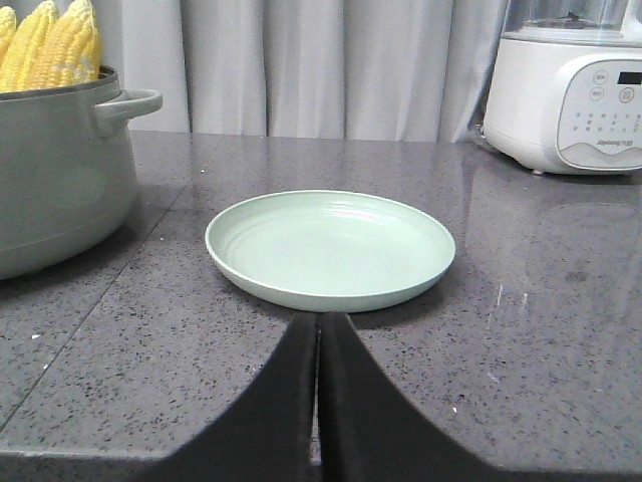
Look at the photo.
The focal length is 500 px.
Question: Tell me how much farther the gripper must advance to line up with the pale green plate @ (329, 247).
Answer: 0.289 m in the pointing direction.

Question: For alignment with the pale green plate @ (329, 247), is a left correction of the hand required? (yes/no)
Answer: No.

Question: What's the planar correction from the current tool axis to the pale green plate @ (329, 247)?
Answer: It's 0.012 m to the right and 0.099 m down in the gripper's frame.

